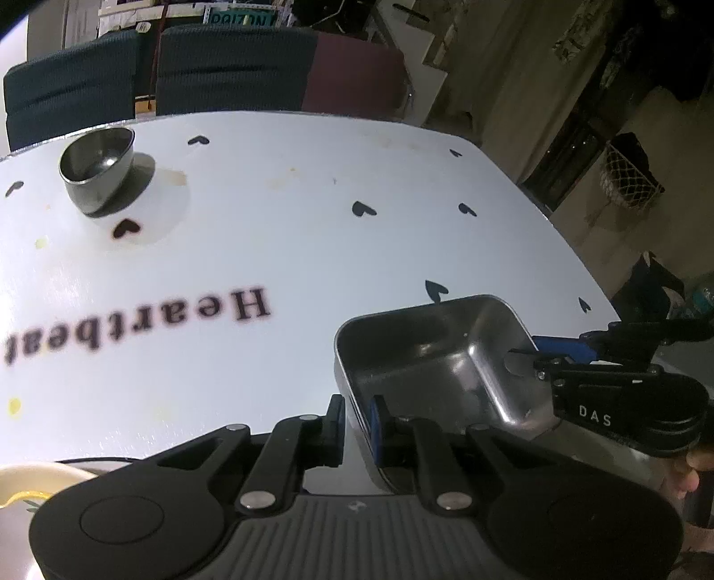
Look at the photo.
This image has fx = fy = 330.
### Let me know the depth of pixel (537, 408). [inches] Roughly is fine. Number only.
8

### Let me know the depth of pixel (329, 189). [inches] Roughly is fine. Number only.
13

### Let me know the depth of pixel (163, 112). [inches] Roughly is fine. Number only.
22

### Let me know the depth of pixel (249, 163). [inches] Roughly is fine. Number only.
13

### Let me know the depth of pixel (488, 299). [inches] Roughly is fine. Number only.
9

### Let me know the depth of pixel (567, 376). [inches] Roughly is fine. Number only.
6

